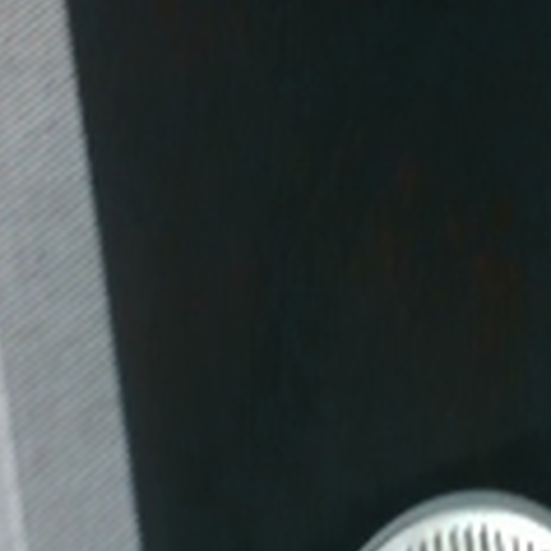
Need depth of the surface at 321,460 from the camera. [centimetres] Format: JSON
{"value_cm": 44.5}
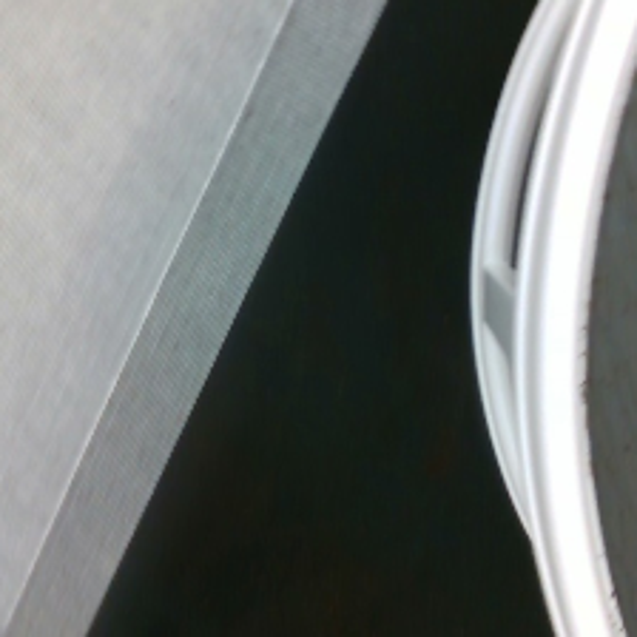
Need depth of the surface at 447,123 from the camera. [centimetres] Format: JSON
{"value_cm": 38.1}
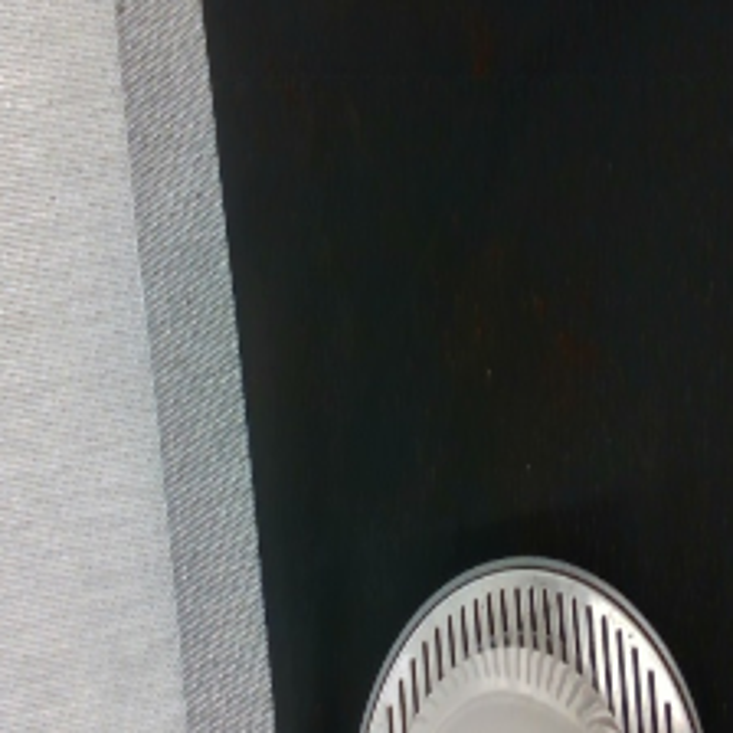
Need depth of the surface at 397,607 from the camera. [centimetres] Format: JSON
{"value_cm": 36.5}
